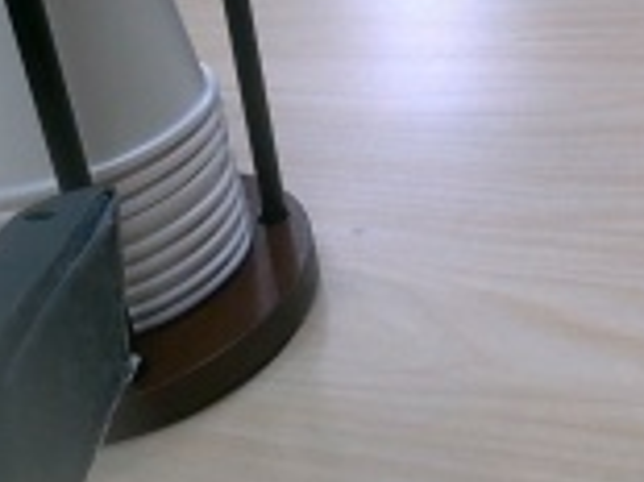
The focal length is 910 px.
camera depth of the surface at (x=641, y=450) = 17.3 centimetres.
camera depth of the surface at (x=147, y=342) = 20.9 centimetres.
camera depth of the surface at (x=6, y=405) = 7.1 centimetres.
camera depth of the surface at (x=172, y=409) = 20.0 centimetres.
